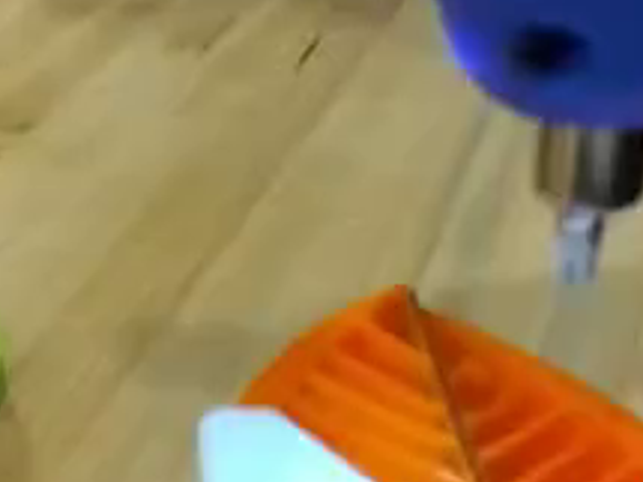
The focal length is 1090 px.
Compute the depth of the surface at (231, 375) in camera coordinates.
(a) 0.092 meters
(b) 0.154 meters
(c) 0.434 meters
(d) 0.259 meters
c

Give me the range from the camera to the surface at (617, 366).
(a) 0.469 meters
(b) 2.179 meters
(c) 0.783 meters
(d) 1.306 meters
a

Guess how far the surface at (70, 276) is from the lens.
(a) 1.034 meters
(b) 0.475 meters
b

